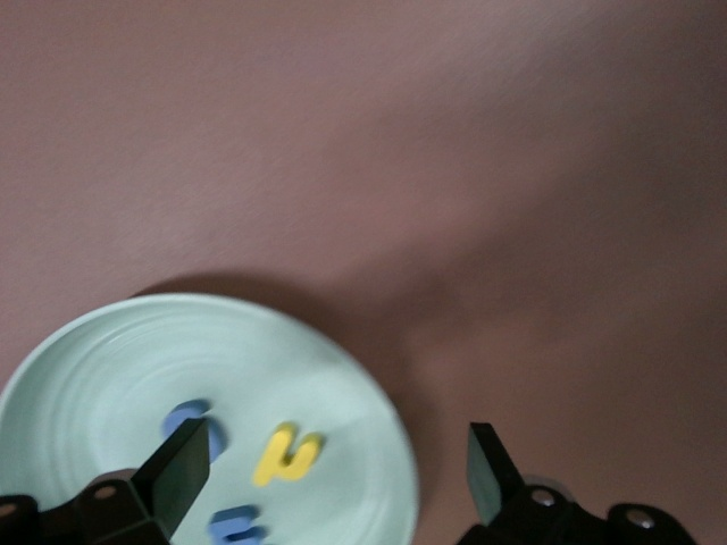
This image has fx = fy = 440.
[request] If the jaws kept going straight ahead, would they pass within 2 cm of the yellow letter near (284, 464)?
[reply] Nope
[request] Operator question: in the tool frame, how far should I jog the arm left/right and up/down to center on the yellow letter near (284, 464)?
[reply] Left 3.0 cm / down 3.4 cm
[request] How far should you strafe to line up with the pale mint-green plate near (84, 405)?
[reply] Left 13.1 cm
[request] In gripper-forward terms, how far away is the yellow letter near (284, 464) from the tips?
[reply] Approx. 4.8 cm
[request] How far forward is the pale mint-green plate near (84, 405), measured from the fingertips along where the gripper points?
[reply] Approx. 5.3 cm
